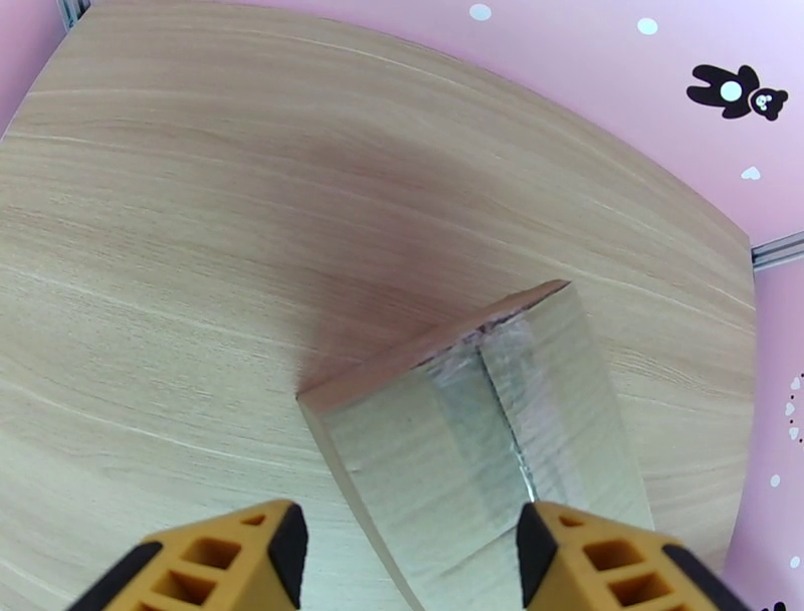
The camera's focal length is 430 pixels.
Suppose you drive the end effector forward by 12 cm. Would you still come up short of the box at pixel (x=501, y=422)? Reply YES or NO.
NO

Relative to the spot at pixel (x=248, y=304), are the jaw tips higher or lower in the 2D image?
lower

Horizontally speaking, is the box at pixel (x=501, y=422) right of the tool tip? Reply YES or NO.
YES

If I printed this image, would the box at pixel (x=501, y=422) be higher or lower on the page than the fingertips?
higher

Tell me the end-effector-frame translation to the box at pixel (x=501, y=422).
right 3.6 cm, down 3.2 cm, forward 6.9 cm

